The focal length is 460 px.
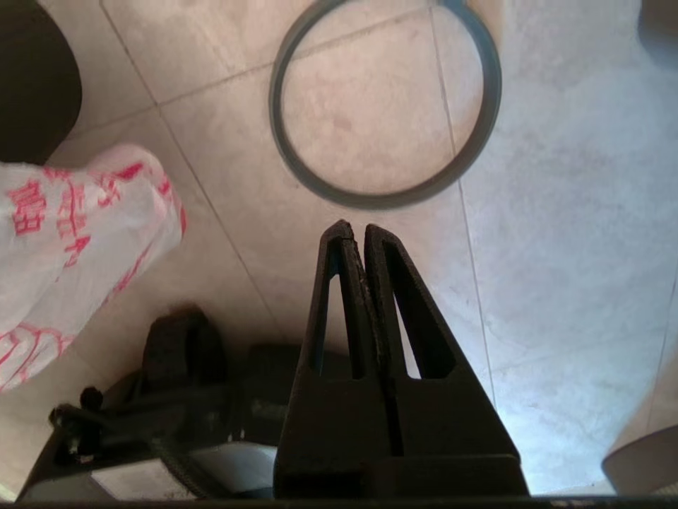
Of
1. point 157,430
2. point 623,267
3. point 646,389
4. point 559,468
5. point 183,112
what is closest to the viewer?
point 157,430

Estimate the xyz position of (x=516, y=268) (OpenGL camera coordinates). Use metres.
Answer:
(0.260, -0.021, -0.673)

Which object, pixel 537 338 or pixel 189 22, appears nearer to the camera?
pixel 189 22

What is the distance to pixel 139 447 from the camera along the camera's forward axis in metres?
0.451

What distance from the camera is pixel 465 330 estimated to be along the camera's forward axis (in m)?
0.738

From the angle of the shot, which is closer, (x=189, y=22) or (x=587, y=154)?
(x=189, y=22)

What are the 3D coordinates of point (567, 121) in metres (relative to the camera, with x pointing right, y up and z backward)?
(0.271, 0.157, -0.544)

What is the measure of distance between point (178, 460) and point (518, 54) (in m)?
0.541

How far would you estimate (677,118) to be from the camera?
557 millimetres

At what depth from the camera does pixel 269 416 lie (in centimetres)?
47.8

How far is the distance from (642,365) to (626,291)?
8.07 inches

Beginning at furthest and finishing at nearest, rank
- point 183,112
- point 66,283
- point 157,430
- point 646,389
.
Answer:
point 646,389 > point 183,112 > point 157,430 > point 66,283

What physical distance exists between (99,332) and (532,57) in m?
0.681

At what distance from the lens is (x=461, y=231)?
0.624 metres

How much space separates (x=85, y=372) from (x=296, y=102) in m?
0.550

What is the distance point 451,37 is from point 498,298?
39.5 cm

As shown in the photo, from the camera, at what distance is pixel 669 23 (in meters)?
0.443

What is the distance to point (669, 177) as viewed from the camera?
0.606m

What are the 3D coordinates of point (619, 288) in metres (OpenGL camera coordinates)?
(0.437, -0.052, -0.714)

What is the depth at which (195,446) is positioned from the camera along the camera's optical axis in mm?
448

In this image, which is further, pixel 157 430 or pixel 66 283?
pixel 157 430

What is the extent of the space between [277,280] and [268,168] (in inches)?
6.80

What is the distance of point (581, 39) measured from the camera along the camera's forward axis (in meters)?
0.489
